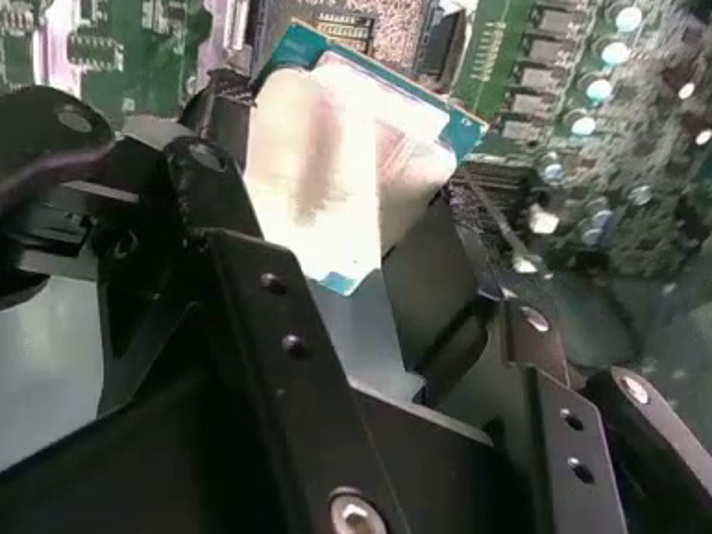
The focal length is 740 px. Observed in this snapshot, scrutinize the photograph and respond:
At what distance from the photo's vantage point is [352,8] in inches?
9.34

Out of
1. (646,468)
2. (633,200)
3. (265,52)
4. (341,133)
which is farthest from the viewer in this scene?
(633,200)

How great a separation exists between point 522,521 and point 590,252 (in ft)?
0.829

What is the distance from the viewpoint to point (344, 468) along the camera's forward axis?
0.223ft

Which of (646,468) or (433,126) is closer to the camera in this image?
(646,468)

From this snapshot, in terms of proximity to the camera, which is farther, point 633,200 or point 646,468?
point 633,200

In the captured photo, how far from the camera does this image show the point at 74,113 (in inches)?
4.03

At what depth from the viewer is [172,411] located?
73 millimetres

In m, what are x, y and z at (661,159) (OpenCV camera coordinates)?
(0.116, -0.042, 0.291)

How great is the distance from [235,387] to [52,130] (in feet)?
0.154

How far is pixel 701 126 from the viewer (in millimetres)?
271

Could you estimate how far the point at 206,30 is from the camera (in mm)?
243

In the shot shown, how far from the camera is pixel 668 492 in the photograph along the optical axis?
0.104 meters

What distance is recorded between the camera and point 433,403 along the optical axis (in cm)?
12.3

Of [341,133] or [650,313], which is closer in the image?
[341,133]

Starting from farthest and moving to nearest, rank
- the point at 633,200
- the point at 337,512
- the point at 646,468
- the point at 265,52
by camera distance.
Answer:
the point at 633,200
the point at 265,52
the point at 646,468
the point at 337,512

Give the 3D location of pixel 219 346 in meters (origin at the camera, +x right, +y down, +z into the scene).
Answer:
(-0.015, 0.009, 0.080)

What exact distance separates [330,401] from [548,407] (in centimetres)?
3.5

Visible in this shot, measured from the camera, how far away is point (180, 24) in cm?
24.2

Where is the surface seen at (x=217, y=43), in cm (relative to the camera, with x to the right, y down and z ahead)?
(-4.6, -7.4, 23.6)

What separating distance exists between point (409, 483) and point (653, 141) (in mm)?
240

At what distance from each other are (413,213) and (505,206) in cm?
15.5

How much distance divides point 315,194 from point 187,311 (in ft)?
0.200
